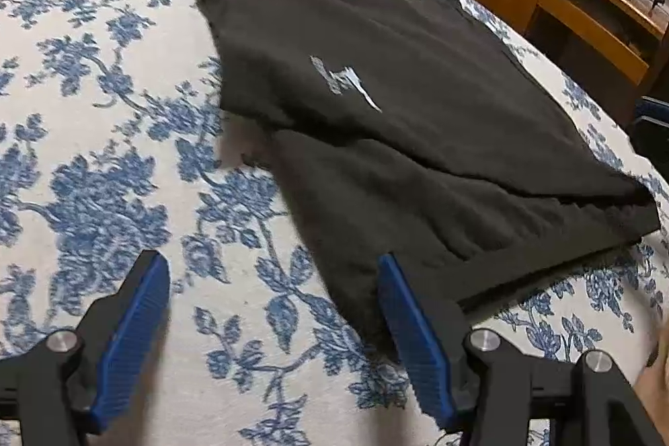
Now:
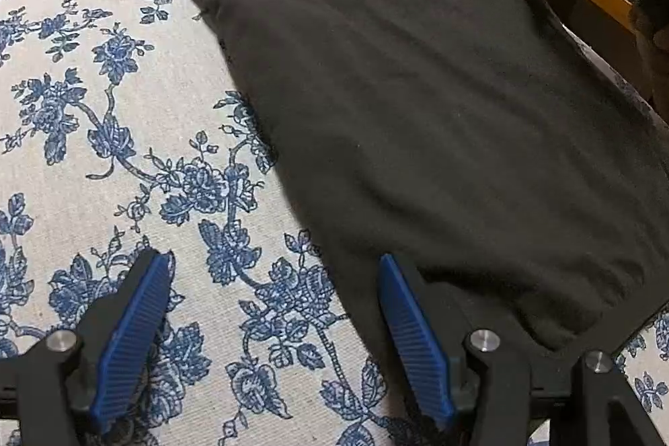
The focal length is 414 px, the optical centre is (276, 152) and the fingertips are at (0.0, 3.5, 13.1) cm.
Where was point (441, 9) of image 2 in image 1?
[412, 28]
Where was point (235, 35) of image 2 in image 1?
[221, 16]
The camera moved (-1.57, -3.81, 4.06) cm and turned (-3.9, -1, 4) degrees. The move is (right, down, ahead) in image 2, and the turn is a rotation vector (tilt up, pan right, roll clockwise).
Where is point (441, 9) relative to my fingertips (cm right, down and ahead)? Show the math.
Same point in image 1: (412, 28)
Lens distortion: too large to triangulate
Depth by eye ≈ 22.0 cm
Right of the camera ≈ 9.7 cm
Down from the camera ≈ -8.5 cm
Offset = (right, down, depth) - fingertips = (9.7, -8.5, 22.0) - (0.0, 3.5, 13.1) = (9.7, -12.0, 8.9) cm
Between the fingers? no
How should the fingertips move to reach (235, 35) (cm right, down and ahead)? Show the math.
Same point in image 1: (221, 16)
Lens distortion: too large to triangulate
Depth by eye ≈ 18.3 cm
Right of the camera ≈ -1.9 cm
Down from the camera ≈ -5.3 cm
Offset = (right, down, depth) - fingertips = (-1.9, -5.3, 18.3) - (0.0, 3.5, 13.1) = (-1.9, -8.8, 5.2) cm
Between the fingers? no
